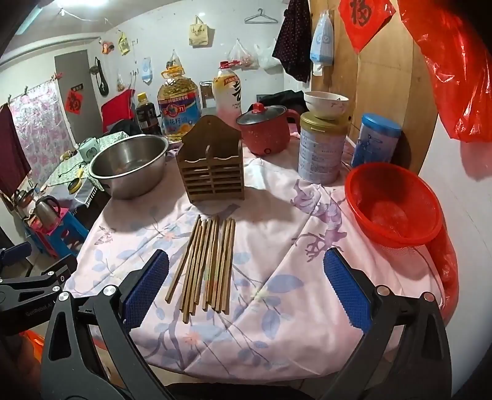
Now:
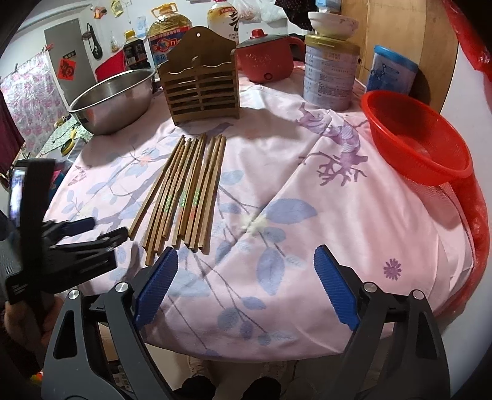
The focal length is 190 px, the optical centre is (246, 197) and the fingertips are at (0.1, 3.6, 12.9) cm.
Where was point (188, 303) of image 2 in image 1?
[217, 346]
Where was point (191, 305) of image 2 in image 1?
[220, 347]
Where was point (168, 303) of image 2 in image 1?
[204, 346]
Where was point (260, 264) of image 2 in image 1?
[264, 320]
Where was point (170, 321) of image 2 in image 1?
[205, 357]
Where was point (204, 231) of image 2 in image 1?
[225, 298]
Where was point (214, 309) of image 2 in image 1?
[235, 348]
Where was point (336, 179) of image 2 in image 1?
[320, 256]
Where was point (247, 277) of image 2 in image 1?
[256, 329]
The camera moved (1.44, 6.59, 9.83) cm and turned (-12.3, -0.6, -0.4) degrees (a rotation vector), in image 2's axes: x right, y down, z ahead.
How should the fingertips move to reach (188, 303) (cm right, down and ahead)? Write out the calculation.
In image 1: (217, 346)
Lens distortion: significant, but it mostly cancels in the depth
Corrected for the turn = (217, 346) rotated by (12.3, 0.6, 0.4) degrees = (222, 289)
Shift in x = 222 - 188 = 34 px
Pixels from centre = 222 - 246 = -24 px
Depth = (focal length × move right - pixels from centre × move ahead) / shift = (190 × 1.44 - (-24) × 9.83) / 34 = (273.6 - (-235.92)) / 34 = 509.52 / 34 = 15.0 cm
Right of the camera ≈ -5.4 cm
Down from the camera ≈ 9.9 cm
From the fingertips = (right, down, depth) - fingertips = (-5.4, 9.9, 15.0) - (0.1, 3.6, 12.9) = (-5.5, 6.3, 2.1) cm
If I closed now, would that point be between the fingertips? no
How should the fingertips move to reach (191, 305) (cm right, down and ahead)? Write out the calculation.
In image 1: (220, 347)
Lens distortion: significant, but it mostly cancels in the depth
Corrected for the turn = (220, 347) rotated by (12.3, 0.6, 0.4) degrees = (224, 289)
Shift in x = 224 - 191 = 33 px
Pixels from centre = 224 - 246 = -22 px
Depth = (focal length × move right - pixels from centre × move ahead) / shift = (190 × 1.44 - (-22) × 9.83) / 33 = (273.6 - (-216.26)) / 33 = 489.86 / 33 = 14.8 cm
Right of the camera ≈ -5.1 cm
Down from the camera ≈ 10.0 cm
From the fingertips = (right, down, depth) - fingertips = (-5.1, 10.0, 14.8) - (0.1, 3.6, 12.9) = (-5.2, 6.4, 1.9) cm
If I closed now, would that point be between the fingertips? no
